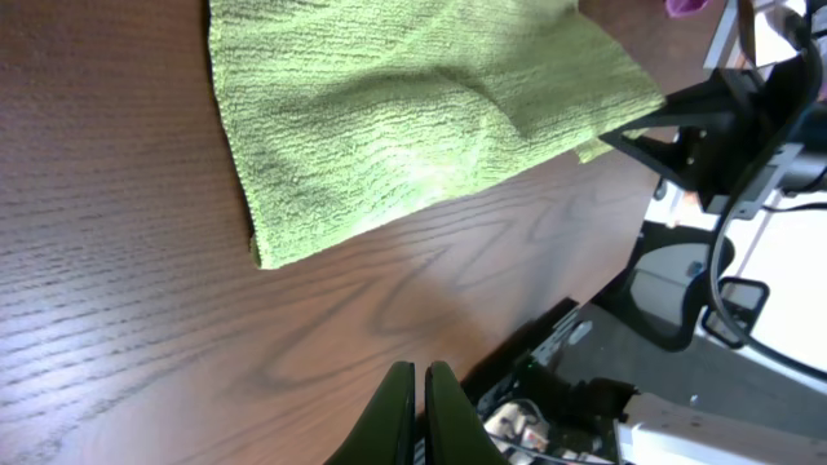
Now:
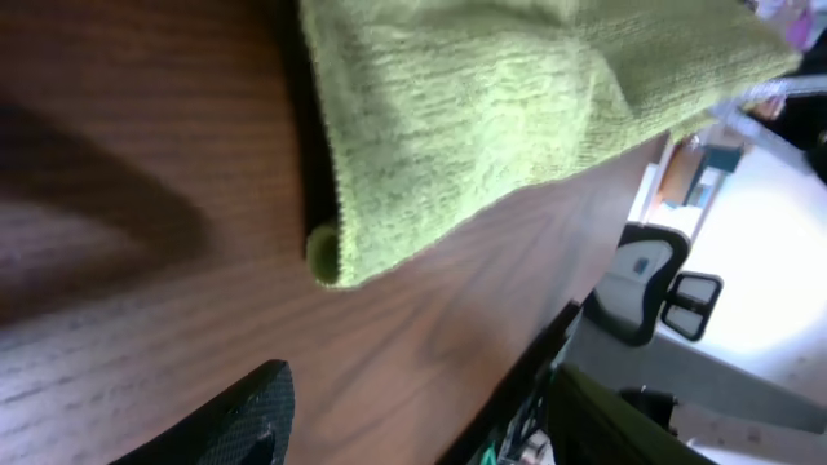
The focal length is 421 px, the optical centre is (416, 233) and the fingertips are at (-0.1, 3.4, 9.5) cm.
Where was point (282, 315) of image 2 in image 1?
[235, 286]
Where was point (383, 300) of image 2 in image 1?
[320, 281]
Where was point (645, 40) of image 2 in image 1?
[540, 88]
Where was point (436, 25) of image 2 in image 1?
[326, 105]
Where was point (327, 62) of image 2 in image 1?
[238, 143]
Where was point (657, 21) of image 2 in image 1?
[549, 73]
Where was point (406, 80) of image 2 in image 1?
[301, 144]
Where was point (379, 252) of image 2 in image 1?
[287, 248]
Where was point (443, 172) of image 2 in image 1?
[336, 198]
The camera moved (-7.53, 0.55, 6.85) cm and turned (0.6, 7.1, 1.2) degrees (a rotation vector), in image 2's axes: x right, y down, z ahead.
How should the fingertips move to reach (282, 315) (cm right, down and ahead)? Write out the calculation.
Same point in image 1: (235, 286)
Lens distortion: small
Without the rotation = (235, 286) rotated by (-0.6, -7.1, -1.2) degrees = (170, 299)
Shift in x = 170 − 282 = -112 px
Pixels from centre = 170 − 416 = -246 px
Depth = (focal length × move right − pixels from centre × move ahead) / shift = (421 × (-7.53) − (-246) × 6.85) / (-112) = (-3170.13 − (-1685.1)) / (-112) = -1485.03 / (-112) = 13.3 cm
Right of the camera = (x − centre x) × depth / focal length = (282 − 416) × 13.3 / 421 = -4.2 cm
Down from the camera = (y − centre y) × depth / focal length = (315 − 233) × 13.3 / 421 = 2.6 cm
Offset = (right, down, depth) − fingertips = (-4.2, 2.6, 13.3) − (-0.1, 3.4, 9.5) = (-4.1, -0.8, 3.8) cm
Between the fingers? no
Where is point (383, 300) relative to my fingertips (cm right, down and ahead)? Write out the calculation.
Same point in image 1: (320, 281)
Lens distortion: small
Without the rotation = (320, 281) rotated by (-0.6, -7.1, -1.2) degrees = (264, 290)
Shift in x = 264 − 383 = -119 px
Pixels from centre = 264 − 416 = -152 px
Depth = (focal length × move right − pixels from centre × move ahead) / shift = (421 × (-7.53) − (-152) × 6.85) / (-119) = (-3170.13 − (-1041.2)) / (-119) = -2128.93 / (-119) = 17.9 cm
Right of the camera = (x − centre x) × depth / focal length = (383 − 416) × 17.9 / 421 = -1.4 cm
Down from the camera = (y − centre y) × depth / focal length = (300 − 233) × 17.9 / 421 = 2.8 cm
Offset = (right, down, depth) − fingertips = (-1.4, 2.8, 17.9) − (-0.1, 3.4, 9.5) = (-1.3, -0.6, 8.4) cm
Between the fingers? no
